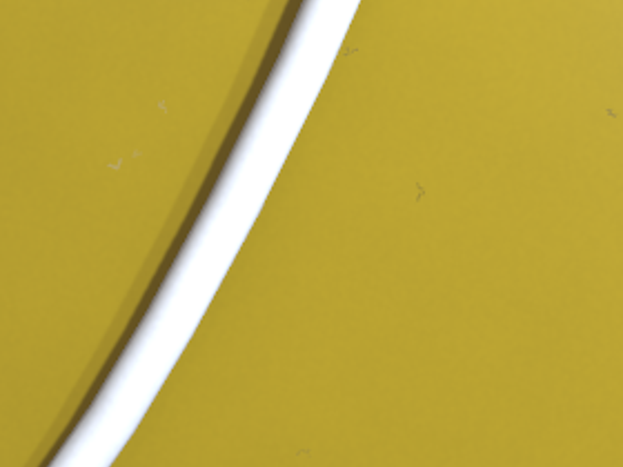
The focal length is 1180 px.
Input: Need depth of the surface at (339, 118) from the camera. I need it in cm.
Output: 12.5cm
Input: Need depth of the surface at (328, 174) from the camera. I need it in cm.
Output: 12.5cm
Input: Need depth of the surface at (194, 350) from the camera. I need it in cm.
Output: 12.5cm
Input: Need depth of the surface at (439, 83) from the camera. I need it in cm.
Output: 12.5cm
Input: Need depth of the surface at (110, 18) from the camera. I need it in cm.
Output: 12.6cm
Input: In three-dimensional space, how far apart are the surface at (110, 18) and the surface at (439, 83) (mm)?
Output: 36mm
